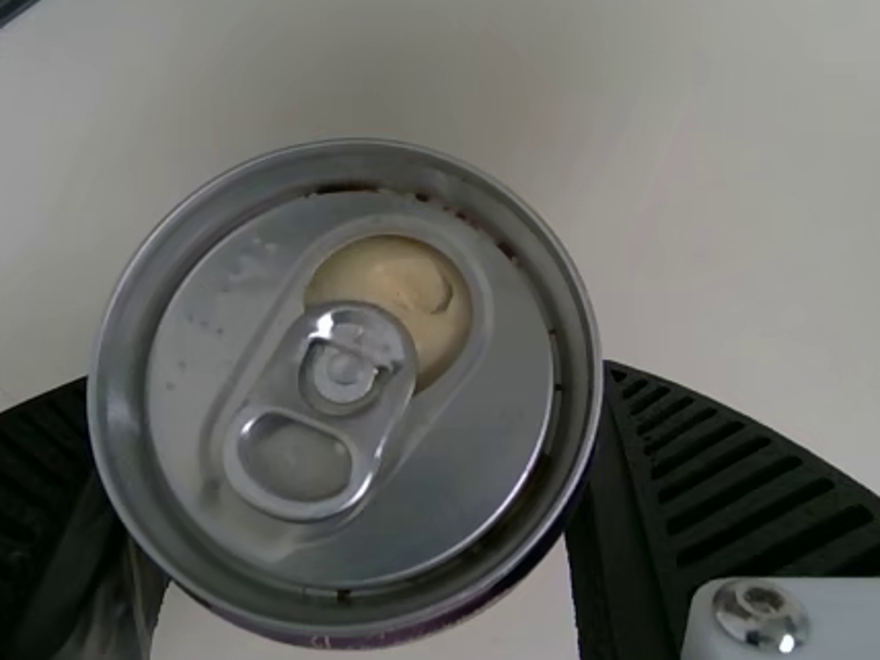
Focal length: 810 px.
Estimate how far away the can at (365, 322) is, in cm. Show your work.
Real span ≈ 6.3 cm
Opposite edges: (270, 637), (418, 149)
Span in pixels = sqrt((418 - 270)^2 + (637 - 149)^2) = 510 px
Distance = focal length * real span / span in pixels = 810 * 6.3 / 510 = 10.0 cm
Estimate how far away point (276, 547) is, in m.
0.090
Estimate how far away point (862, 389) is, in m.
0.257
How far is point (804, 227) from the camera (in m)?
0.274
